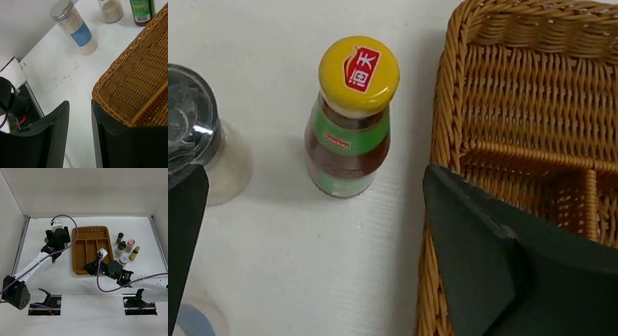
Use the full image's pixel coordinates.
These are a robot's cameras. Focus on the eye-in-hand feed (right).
### What distance along the pointing axis separates the jaws from the yellow-capped bottle at (353, 120)? Give it in cm. Tell me briefly.
4 cm along the approach axis.

### is the yellow-capped bottle at (353, 120) more right than the gripper fingers
yes

